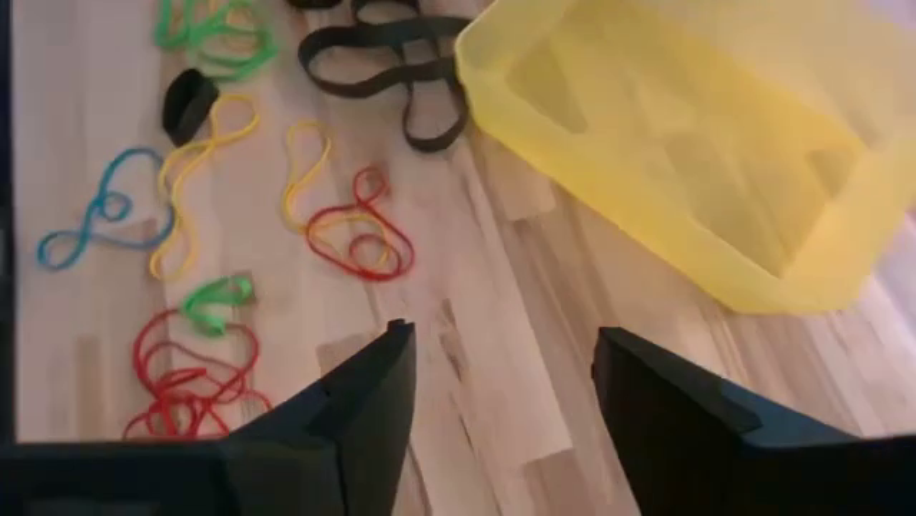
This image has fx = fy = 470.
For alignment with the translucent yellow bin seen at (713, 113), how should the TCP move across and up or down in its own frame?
16.9 cm right and 3.6 cm up.
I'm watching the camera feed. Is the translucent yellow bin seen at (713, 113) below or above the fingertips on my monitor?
Above.
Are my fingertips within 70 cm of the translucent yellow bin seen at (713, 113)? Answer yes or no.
Yes.
